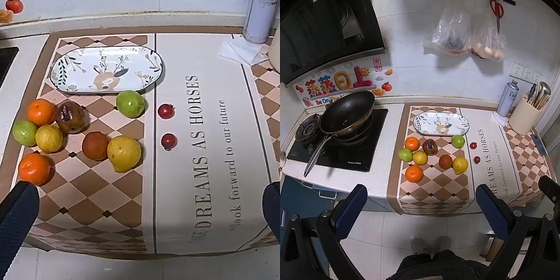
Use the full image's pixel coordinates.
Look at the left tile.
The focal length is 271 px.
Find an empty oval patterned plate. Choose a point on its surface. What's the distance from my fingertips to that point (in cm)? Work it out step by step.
Where the fingertips would meet: pixel (152, 180), depth ~ 12.9 cm
Empty oval patterned plate: pixel (107, 70), depth ~ 66.7 cm
Ahead = object depth - fingertip depth = 66.7 - 12.9 = 53.8 cm
Right of the fingertips ~ -10.7 cm
Down from the fingertips ~ -12.5 cm
Straight-line distance = sqrt(ahead**2 + right**2 + down**2) = sqrt(53.8**2 + (-10.7)**2 + (-12.5)**2) = 56.3 cm
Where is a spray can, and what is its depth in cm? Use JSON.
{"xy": [263, 8], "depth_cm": 63.2}
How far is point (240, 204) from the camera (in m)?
0.453
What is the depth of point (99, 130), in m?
0.566
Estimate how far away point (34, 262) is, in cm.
104.5
